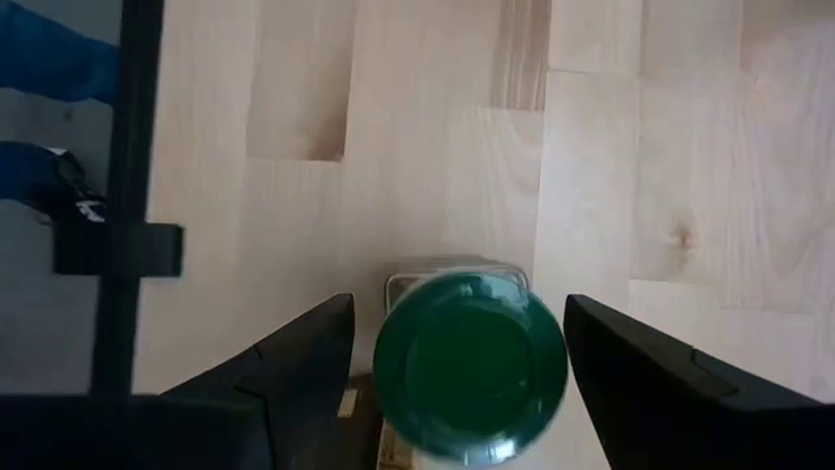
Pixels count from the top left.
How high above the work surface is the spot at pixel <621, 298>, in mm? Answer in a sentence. The spot at pixel <621, 298> is 0 millimetres above the work surface.
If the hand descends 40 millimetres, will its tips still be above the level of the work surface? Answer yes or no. yes
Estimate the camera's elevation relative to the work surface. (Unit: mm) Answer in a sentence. The lens's height over the work surface is 202 millimetres.
